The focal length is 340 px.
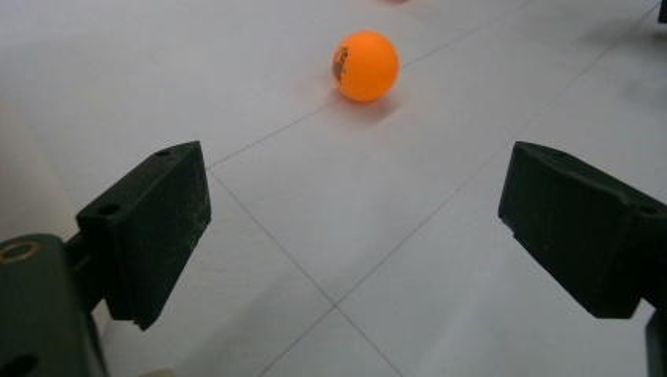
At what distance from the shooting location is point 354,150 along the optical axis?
7.40 inches

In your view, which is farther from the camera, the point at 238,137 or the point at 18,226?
the point at 238,137

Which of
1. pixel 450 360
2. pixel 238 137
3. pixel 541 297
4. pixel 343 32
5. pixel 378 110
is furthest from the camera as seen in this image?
pixel 343 32

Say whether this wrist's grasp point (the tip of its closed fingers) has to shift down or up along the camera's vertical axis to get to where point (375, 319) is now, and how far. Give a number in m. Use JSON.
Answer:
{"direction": "down", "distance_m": 0.055}

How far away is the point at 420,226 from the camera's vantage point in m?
0.160

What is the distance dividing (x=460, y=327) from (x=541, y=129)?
0.156 meters

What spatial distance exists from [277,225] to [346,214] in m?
0.032

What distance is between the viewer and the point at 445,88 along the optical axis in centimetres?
24.0

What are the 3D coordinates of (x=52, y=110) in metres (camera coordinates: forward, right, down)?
(0.180, -0.149, -0.042)

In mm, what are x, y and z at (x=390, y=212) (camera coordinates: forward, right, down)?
(163, 28, 11)

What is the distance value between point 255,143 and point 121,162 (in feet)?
0.210

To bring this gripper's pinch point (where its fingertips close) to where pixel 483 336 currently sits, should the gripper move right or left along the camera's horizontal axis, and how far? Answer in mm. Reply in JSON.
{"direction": "right", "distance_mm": 53}

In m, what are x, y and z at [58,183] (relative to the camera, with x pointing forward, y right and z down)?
(0.150, -0.122, -0.003)

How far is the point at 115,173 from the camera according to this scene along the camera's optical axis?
0.158m

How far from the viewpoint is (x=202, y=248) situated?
0.457 ft

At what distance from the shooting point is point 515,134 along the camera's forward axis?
21.5cm

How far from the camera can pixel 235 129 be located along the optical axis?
186 millimetres

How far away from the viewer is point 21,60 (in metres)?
0.205

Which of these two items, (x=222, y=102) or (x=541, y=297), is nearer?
(x=541, y=297)

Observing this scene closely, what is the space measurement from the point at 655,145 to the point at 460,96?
13.3cm

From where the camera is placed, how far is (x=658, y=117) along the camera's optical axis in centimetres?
25.0

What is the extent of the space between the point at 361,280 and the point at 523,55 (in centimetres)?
25.9

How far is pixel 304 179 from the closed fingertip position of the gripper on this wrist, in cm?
6.5

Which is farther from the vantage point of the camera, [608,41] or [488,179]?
[608,41]

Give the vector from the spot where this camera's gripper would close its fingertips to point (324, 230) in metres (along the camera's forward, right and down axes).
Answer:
(0.045, -0.008, 0.023)

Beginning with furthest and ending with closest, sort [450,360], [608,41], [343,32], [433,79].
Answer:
[608,41], [343,32], [433,79], [450,360]

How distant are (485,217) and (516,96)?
12.5cm
